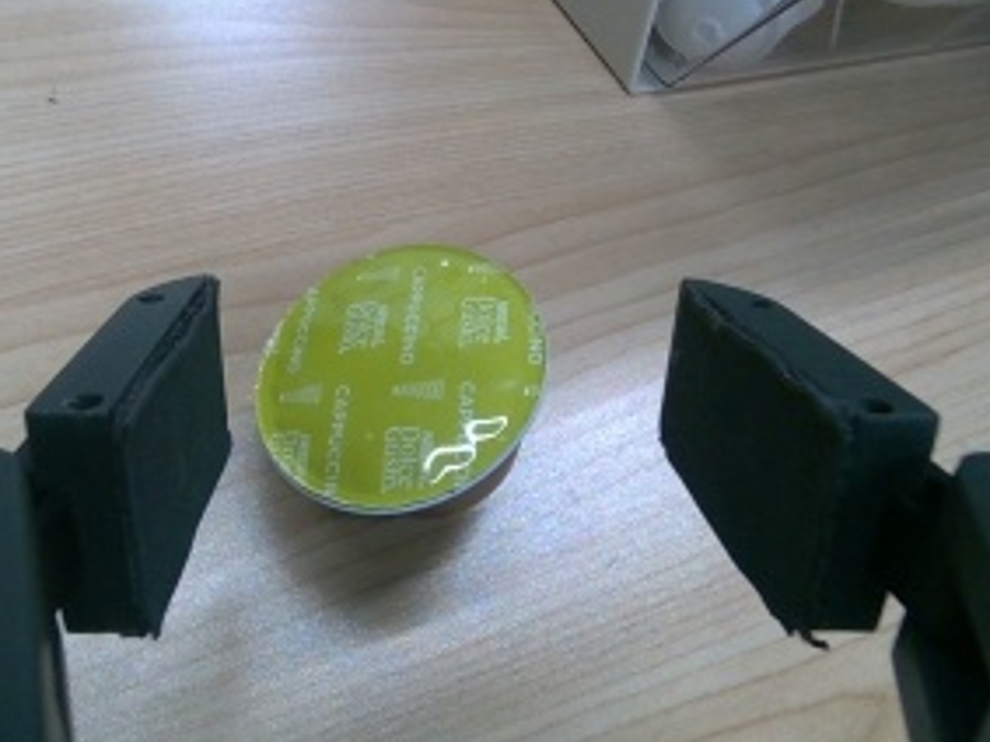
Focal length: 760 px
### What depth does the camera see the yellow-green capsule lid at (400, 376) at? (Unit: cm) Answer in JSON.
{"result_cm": 12.4}

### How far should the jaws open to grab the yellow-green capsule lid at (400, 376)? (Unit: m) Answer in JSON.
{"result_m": 0.046}

